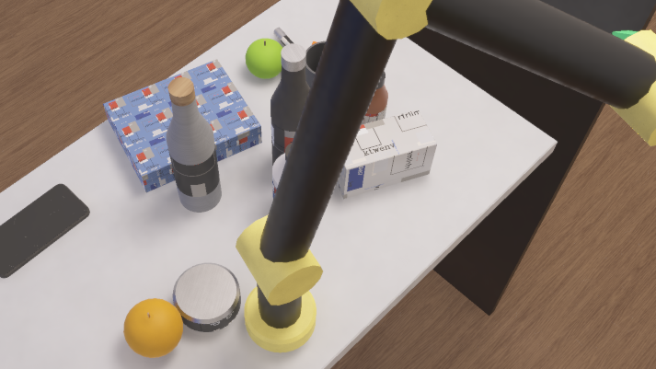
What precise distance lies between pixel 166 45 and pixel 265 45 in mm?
1189

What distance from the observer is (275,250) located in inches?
31.33

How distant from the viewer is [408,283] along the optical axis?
1022 mm

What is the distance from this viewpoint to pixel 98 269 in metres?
1.014

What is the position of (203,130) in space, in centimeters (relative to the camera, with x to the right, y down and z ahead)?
(-15.3, -6.7, 94.8)

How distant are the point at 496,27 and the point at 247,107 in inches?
23.02

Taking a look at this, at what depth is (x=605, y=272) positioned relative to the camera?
6.286ft

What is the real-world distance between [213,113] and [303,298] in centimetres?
31.6

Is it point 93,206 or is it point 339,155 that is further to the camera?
point 93,206

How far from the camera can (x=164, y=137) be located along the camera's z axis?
1.085 metres

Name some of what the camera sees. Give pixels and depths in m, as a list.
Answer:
- phone [32, 230]: 1.032 m
- box [387, 154]: 1.046 m
- can [207, 297]: 0.960 m

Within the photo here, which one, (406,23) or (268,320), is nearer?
(406,23)

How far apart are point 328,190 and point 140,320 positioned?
32.5cm

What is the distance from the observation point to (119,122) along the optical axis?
109.7cm

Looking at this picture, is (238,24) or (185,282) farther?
(238,24)

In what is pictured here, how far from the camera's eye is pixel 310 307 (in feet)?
3.145

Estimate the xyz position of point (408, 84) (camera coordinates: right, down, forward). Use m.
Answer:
(0.126, -0.156, 1.213)

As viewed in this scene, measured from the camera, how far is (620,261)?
1.935 m
